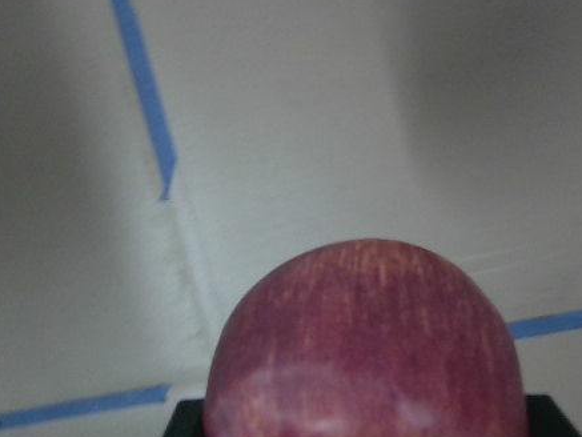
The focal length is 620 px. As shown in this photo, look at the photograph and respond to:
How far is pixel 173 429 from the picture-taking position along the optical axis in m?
0.138

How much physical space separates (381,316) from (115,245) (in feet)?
0.643

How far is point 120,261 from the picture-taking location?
0.311 metres

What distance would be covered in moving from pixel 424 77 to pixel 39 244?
203 millimetres

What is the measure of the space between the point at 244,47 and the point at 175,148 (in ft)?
0.187

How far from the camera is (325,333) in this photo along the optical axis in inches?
5.55

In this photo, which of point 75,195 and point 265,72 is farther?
point 75,195

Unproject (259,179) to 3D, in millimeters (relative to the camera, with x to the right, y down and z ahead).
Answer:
(-15, -18, 288)

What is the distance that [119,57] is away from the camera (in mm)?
279

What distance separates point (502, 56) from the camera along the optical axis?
0.846 ft

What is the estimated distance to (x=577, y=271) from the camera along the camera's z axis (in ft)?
0.928

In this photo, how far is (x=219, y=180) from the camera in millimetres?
291

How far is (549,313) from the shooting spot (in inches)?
11.45

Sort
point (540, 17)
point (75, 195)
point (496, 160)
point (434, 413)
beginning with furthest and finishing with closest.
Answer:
point (75, 195), point (496, 160), point (540, 17), point (434, 413)

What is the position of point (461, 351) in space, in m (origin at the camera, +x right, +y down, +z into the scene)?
(0.037, 0.029, 0.135)

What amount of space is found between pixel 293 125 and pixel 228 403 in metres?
0.166

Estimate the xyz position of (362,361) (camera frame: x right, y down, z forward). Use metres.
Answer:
(0.015, 0.031, 0.133)

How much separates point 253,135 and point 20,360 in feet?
0.582

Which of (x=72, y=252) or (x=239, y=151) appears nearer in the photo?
(x=239, y=151)

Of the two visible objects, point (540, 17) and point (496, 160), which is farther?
point (496, 160)

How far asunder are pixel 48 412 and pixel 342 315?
0.847ft

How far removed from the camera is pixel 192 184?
29.3cm

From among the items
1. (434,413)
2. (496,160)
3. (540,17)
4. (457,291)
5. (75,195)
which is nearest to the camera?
(434,413)
